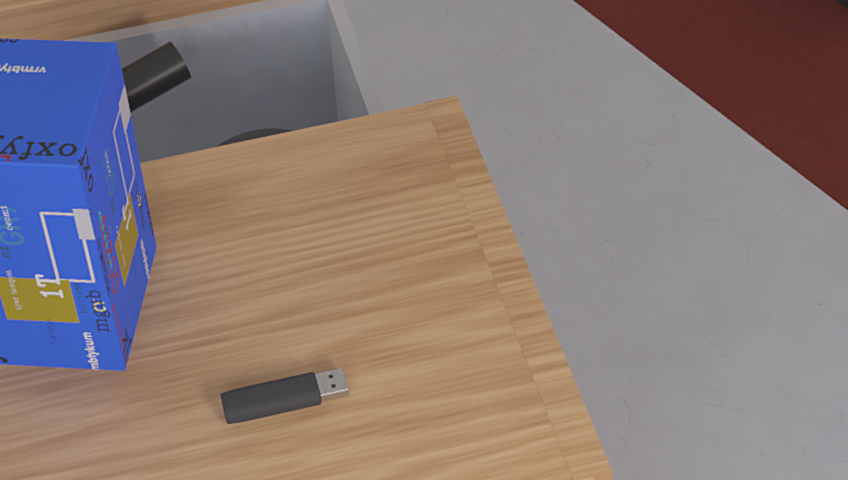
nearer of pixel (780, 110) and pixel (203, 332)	Pixel (203, 332).
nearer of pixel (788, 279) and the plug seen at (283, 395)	The plug seen at (283, 395).
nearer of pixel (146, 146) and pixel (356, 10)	Pixel (146, 146).
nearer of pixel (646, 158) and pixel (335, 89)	Pixel (335, 89).
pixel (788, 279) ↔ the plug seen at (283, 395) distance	0.60 m.
